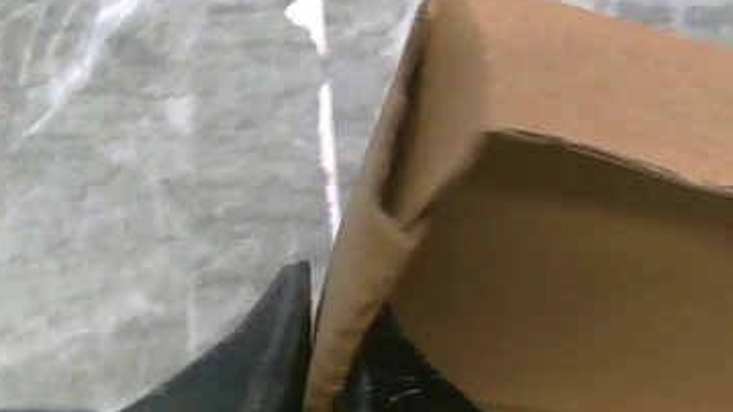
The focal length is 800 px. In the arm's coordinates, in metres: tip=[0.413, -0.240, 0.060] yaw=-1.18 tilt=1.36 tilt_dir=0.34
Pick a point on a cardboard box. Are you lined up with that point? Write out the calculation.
Cardboard box: at (717, 245)
Going straight down, the gripper lands at: (331, 285)
Error right in the picture ≈ 0.070 m
Error up in the picture ≈ 0.008 m
Picture right, in the arm's axes = (cos(yaw), sin(yaw)) = (cos(-1.18), sin(-1.18)) = (0.381, -0.925)
Picture up, in the arm's axes = (-sin(yaw), cos(yaw)) = (0.925, 0.381)
Move = error right × picture right + error up × picture up = 0.070 × (0.381, -0.925) + 0.008 × (0.925, 0.381) = (0.034, -0.062) m
Target = tip + move = (0.413, -0.240) + (0.034, -0.062) = (0.447, -0.302) m
Distance to move = √(0.034² + (-0.062)²) = 0.071 m
Lined up (within 0.02 m)? 0.071 ≥ 0.02, so no
